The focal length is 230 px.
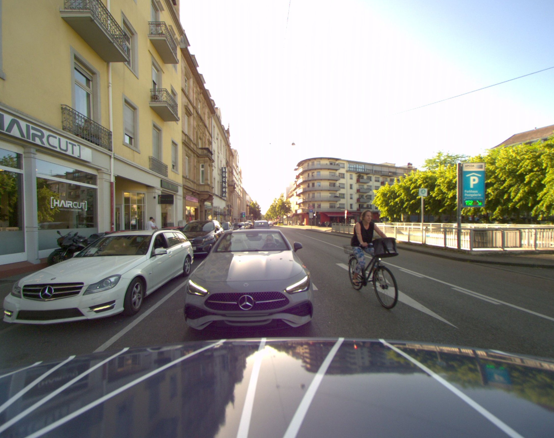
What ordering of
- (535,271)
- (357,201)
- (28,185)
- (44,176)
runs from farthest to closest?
1. (357,201)
2. (535,271)
3. (44,176)
4. (28,185)

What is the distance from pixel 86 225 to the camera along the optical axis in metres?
10.1

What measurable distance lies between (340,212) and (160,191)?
54.9 metres

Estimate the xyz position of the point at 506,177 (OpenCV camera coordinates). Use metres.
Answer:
(18.00, -3.21, 19.29)

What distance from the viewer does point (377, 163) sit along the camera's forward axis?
6993 centimetres

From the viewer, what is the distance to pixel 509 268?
26.8ft

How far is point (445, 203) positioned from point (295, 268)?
93.5 feet

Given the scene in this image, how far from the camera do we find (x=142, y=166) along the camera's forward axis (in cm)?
1237

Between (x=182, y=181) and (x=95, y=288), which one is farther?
(x=182, y=181)

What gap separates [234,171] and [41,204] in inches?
1391

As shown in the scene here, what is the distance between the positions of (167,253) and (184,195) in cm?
1460

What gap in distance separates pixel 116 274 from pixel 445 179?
102 feet

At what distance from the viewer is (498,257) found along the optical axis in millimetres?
9870

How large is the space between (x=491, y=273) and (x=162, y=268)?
391 inches

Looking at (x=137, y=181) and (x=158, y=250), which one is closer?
(x=158, y=250)

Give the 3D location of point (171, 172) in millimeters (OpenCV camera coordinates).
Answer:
(-7817, -3429, 16487)

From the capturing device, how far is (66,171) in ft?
25.3

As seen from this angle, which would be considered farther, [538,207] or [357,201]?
[357,201]

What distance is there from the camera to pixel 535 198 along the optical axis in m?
17.9

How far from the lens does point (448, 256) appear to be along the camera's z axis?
1048 cm

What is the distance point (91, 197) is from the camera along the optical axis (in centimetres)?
908

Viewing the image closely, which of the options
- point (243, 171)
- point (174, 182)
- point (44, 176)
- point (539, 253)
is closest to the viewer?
point (44, 176)

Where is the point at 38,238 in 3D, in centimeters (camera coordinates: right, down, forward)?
(-741, 62, 666)
